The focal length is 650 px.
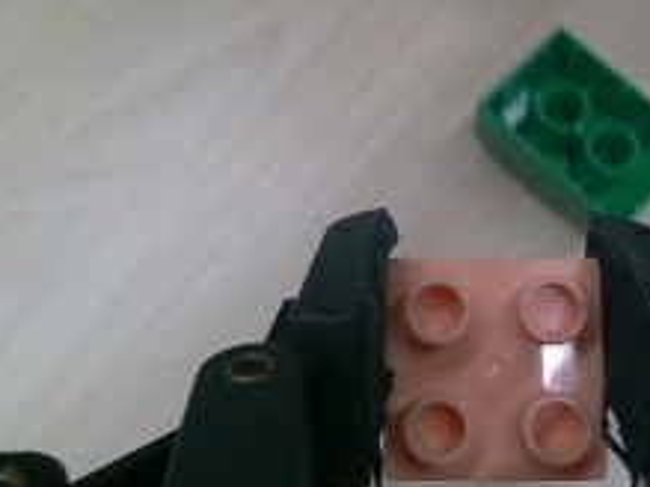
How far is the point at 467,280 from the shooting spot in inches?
3.74

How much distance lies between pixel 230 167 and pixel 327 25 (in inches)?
2.11

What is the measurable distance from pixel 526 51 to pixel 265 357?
146 mm

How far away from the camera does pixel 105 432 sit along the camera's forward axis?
0.181 meters

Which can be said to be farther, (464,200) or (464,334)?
(464,200)

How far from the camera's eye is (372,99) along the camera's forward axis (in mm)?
191

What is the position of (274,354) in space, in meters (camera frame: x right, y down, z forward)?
(-0.005, 0.013, 0.077)

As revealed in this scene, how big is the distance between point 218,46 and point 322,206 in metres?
0.063

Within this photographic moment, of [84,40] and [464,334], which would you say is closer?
[464,334]

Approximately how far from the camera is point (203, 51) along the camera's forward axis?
0.677 feet

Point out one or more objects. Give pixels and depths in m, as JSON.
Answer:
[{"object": "salmon-pink four-stud brick", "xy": [497, 375], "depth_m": 0.092}, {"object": "green brick", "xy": [589, 126], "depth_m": 0.163}]

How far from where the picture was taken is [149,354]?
0.184 m

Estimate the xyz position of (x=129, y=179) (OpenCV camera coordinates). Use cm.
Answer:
(-5.6, -1.9, 19.9)

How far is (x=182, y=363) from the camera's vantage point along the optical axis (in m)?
0.182

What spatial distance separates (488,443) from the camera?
0.091 m

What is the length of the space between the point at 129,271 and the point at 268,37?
0.081m

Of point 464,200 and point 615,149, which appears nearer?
point 615,149

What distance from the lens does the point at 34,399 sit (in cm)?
18.8
